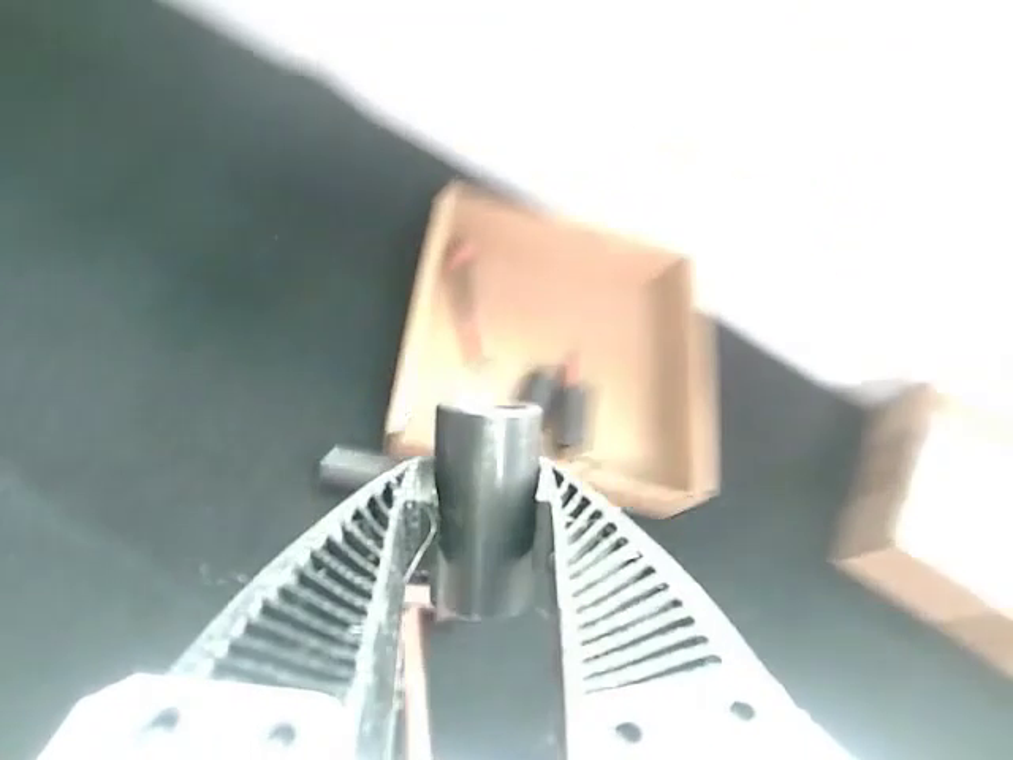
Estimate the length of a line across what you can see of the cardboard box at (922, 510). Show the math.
Real span ~ 13.3 cm
Edge pixels: (922, 387), (922, 618)
Span in the image = 618 - 387 = 231 px
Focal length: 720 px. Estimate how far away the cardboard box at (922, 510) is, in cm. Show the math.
Depth = focal length * real span / span in the image = 720 * 13.3 / 231 = 41.5 cm
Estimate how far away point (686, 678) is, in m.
0.081
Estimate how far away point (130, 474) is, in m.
0.358
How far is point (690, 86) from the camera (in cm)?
36.2
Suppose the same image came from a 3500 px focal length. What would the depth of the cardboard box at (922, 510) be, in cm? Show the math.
Depth = focal length * real span / span in the image = 3500 * 13.3 / 231 = 201.5 cm
